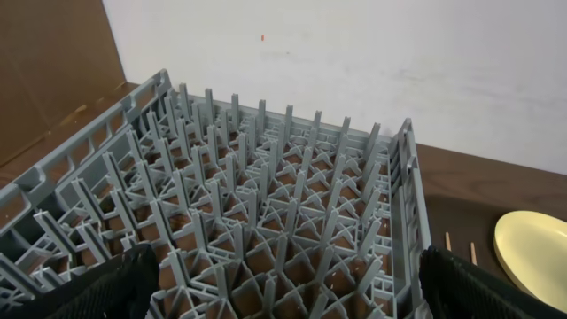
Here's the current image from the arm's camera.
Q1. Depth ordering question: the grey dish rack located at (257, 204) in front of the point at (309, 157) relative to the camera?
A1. yes

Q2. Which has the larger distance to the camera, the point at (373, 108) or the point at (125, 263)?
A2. the point at (373, 108)

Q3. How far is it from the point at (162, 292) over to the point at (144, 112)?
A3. around 333 millimetres

